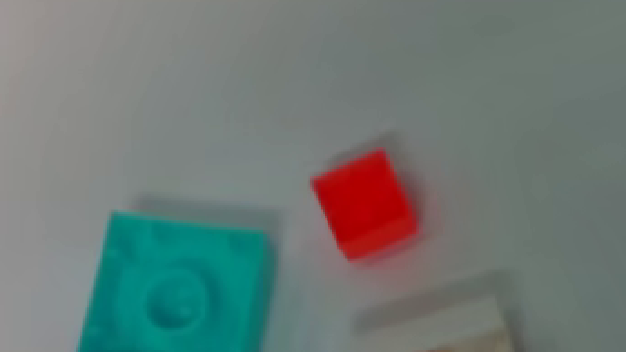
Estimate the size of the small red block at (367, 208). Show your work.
Actual span ≈ 1.8 cm
Opposite edges: (347, 163), (385, 247)
Span in pixels = √((385 - 347)² + (247 - 163)²) = 92 px
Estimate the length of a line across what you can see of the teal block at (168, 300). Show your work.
Actual span ≈ 3.2 cm
Opposite edges: (95, 289), (265, 316)
Span in pixels = √((265 - 95)² + (316 - 289)²) = 172 px
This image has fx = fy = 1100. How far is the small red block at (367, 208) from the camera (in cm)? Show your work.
Distance from the camera = focal length × actual span / span in pixels = 1100 × 1.8 / 92 = 21.5 cm
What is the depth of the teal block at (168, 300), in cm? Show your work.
Distance from the camera = focal length × actual span / span in pixels = 1100 × 3.2 / 172 = 20.5 cm
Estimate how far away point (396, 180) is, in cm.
20.9
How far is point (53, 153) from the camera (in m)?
0.231
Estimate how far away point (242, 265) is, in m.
0.210
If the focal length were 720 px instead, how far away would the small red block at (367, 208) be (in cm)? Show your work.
Distance from the camera = focal length × actual span / span in pixels = 720 × 1.8 / 92 = 14.1 cm
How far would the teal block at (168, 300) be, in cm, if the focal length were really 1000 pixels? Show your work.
Distance from the camera = focal length × actual span / span in pixels = 1000 × 3.2 / 172 = 18.6 cm
